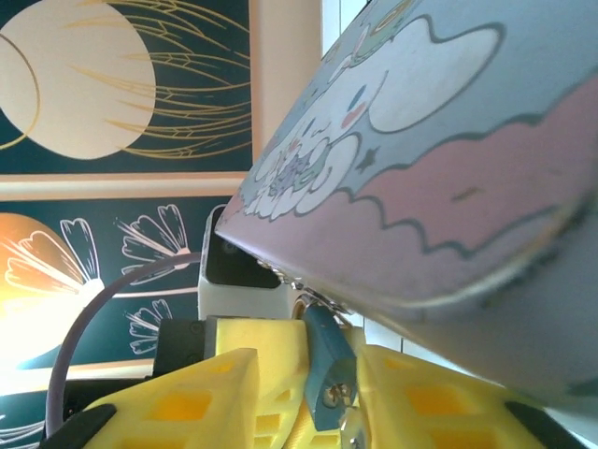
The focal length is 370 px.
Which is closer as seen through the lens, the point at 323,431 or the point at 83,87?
the point at 323,431

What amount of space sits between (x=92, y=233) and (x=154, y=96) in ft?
0.86

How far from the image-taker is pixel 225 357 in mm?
83

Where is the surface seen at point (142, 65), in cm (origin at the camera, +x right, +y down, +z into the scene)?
(-26.3, -27.3, 61.7)

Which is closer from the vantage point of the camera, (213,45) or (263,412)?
(263,412)

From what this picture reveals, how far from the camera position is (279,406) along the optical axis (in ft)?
0.35

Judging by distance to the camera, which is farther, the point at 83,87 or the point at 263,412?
the point at 83,87

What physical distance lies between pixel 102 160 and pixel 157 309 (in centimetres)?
28.2

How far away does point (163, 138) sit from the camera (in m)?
0.64

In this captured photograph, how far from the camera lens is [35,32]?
1.911 ft

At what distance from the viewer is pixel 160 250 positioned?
0.67m

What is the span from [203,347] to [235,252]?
0.05 m

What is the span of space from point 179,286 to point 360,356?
2.117 ft

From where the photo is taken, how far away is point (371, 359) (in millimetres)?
81

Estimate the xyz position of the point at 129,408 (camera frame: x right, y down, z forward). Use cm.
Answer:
(-2.9, 3.1, 6.3)

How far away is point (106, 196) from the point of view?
0.64m

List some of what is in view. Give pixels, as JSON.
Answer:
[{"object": "tiny metallic key", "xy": [349, 432]}, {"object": "pastel blue-and-pink cartoon-printed box", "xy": [439, 178]}]

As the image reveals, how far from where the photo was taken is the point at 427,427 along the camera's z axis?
5.7 centimetres
